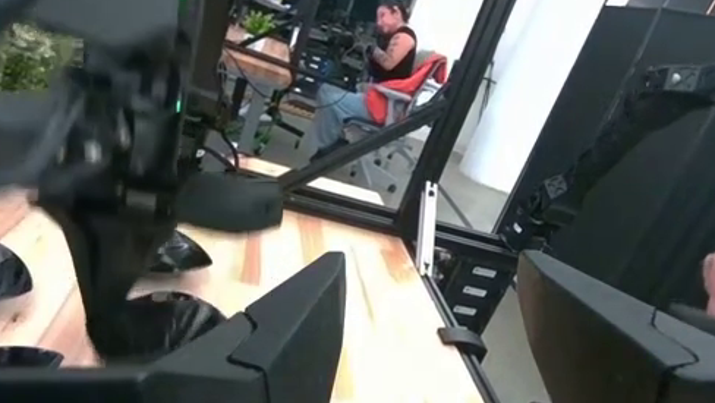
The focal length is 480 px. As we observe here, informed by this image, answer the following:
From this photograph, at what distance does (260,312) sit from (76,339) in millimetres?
389

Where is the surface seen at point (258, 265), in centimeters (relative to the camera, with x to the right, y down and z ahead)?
(-11.7, 7.7, 57.7)

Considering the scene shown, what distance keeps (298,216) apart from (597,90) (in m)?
2.41

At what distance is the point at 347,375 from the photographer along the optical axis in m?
0.46

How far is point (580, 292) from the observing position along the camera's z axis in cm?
8.0

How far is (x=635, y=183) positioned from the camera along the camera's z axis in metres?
2.16

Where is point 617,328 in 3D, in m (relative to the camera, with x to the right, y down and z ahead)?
(0.038, 0.019, 0.066)

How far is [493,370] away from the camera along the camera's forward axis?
59.7cm

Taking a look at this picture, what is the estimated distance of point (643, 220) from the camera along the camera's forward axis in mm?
2058

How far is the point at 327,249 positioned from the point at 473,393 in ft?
0.92

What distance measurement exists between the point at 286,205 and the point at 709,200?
1.86m

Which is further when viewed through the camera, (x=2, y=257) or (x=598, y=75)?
(x=598, y=75)

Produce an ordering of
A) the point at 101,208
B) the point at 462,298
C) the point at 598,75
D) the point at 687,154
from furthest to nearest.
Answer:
the point at 598,75, the point at 687,154, the point at 462,298, the point at 101,208

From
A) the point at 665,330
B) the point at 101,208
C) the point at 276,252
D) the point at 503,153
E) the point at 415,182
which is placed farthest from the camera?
the point at 503,153

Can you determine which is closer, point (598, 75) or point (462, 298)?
point (462, 298)

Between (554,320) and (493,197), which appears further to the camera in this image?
(493,197)

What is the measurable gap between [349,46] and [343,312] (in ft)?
8.87

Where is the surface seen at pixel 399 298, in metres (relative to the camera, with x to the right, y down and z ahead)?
(0.055, 0.126, 0.618)

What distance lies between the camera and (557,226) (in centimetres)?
83.6

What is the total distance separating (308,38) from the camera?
259.0cm

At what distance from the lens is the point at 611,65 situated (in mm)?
2498

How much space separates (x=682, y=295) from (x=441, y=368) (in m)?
1.79

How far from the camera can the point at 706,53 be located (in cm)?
196.2
